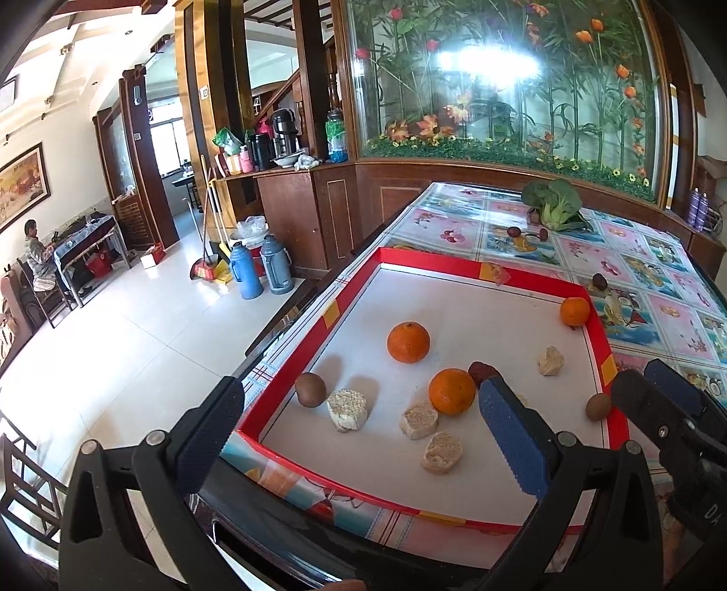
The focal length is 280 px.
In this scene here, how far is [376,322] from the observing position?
10.57 inches

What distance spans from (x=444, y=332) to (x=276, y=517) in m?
0.206

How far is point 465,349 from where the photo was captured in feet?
0.752

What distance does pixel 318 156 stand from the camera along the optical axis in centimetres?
142.7

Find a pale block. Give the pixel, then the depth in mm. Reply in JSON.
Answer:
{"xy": [346, 409], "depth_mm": 175}

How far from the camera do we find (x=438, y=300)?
0.288m

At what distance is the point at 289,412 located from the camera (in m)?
0.193

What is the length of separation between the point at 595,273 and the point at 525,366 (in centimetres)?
22.0

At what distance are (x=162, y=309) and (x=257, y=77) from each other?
474.5 centimetres

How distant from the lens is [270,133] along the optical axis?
5.031ft

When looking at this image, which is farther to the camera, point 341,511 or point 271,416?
point 271,416

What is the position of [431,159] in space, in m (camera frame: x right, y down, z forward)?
(0.352, -0.697, 1.237)

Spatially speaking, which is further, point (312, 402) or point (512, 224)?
point (512, 224)

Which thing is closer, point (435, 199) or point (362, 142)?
point (435, 199)

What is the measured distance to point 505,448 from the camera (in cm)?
7.7

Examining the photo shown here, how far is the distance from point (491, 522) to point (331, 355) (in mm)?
182

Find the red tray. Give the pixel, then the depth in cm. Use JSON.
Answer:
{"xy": [291, 378], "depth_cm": 20.5}

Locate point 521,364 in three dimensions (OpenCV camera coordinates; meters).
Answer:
(0.138, 0.056, 0.207)

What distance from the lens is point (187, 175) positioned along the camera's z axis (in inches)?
128.65
